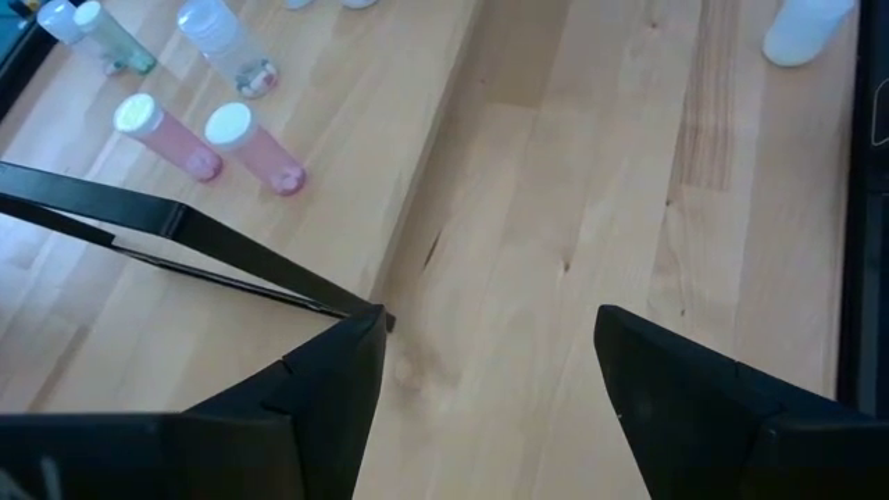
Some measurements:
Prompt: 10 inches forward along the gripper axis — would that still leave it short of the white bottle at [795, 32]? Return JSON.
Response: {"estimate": false}

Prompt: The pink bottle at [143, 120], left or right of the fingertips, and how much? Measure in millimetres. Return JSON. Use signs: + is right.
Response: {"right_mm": -183}

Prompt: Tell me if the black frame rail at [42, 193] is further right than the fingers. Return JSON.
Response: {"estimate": false}

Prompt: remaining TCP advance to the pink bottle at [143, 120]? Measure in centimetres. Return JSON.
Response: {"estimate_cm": 16.5}

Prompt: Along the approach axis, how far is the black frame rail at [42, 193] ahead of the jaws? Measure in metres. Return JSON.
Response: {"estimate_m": 0.043}

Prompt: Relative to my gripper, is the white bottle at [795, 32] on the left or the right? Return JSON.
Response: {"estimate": "right"}

